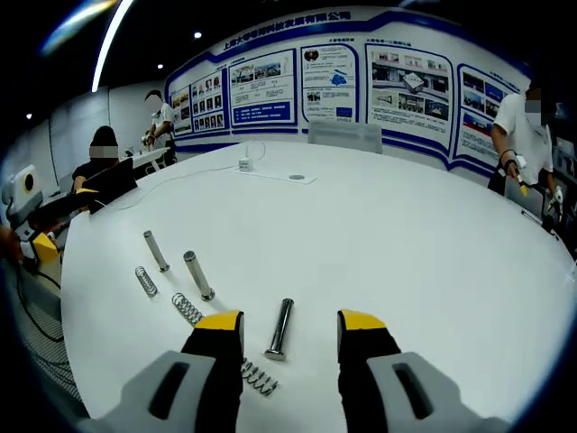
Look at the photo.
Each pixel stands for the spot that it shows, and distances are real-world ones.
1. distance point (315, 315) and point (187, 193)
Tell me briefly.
42.4 centimetres
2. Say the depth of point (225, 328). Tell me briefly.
Approximately 8.1 centimetres.
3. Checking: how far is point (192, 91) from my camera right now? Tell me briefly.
Roughly 264.6 centimetres from the viewpoint.
